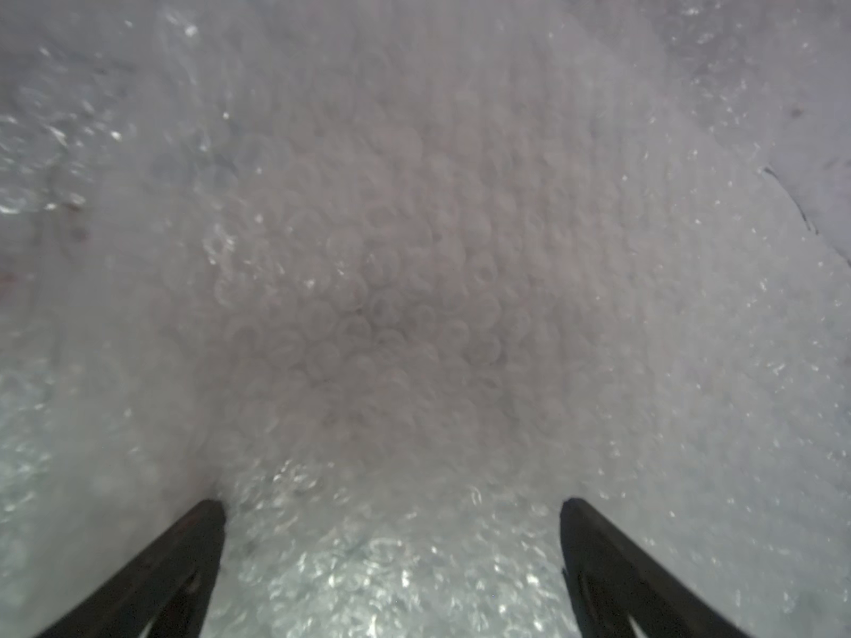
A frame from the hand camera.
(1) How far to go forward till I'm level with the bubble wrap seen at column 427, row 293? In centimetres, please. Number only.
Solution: 2.7
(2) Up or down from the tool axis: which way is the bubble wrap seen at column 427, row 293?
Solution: up
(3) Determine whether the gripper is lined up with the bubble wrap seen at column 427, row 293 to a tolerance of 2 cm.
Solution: No.
